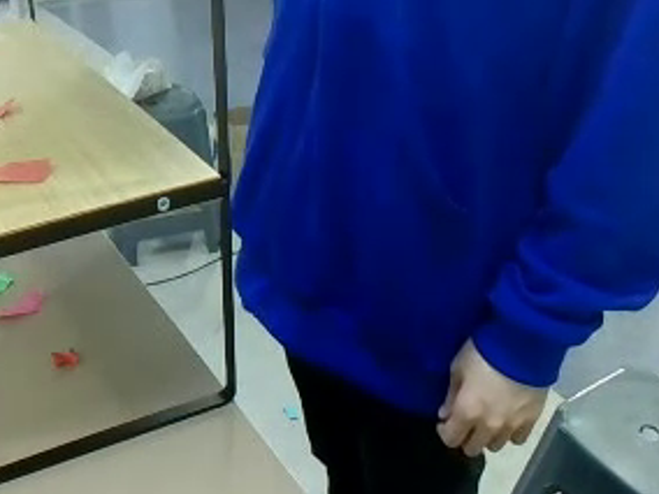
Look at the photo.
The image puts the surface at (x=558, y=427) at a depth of 118 centimetres.
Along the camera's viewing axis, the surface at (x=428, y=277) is 62 centimetres out.
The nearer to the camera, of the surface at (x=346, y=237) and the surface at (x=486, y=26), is the surface at (x=486, y=26).
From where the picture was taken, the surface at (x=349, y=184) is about 64 centimetres away.
